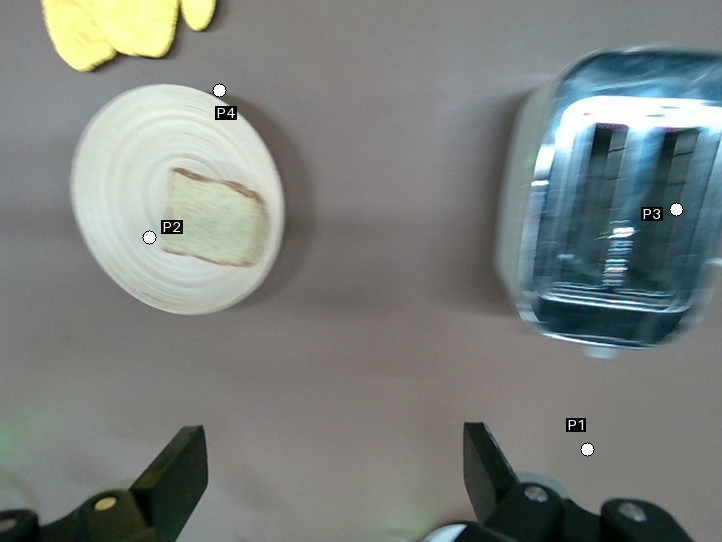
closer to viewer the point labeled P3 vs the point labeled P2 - the point labeled P3
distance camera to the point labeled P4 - 57.5 centimetres
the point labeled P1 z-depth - 60.9 centimetres
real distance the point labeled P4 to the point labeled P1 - 70.5 centimetres
